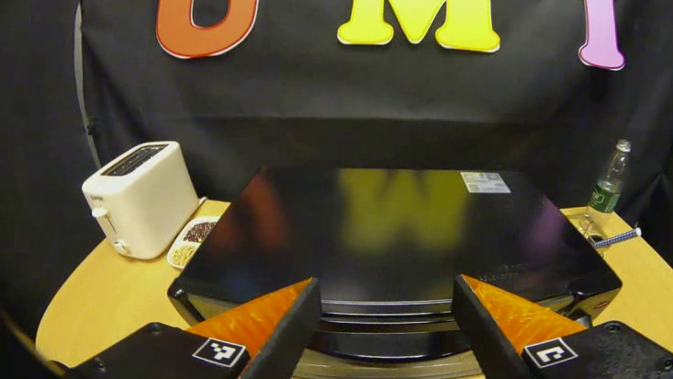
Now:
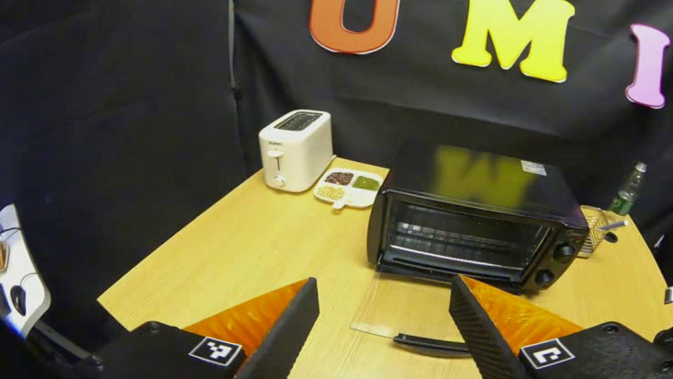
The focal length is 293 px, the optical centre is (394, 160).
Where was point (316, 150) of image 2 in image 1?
[159, 198]
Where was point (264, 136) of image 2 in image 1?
[87, 189]
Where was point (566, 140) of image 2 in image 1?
[511, 126]
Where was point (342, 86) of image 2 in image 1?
[199, 103]
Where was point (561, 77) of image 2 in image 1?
[493, 45]
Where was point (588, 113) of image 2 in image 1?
[535, 87]
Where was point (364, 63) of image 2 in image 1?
[225, 67]
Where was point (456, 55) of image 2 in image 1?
[344, 34]
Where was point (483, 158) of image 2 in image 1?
[404, 177]
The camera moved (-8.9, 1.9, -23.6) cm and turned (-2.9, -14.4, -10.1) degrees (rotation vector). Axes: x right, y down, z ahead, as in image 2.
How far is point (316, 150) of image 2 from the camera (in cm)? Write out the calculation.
Same point in image 1: (159, 198)
Lens distortion: too large to triangulate
Depth ≈ 67.0 cm
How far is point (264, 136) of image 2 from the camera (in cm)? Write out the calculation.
Same point in image 1: (87, 189)
Lens distortion: too large to triangulate
Depth ≈ 57.7 cm
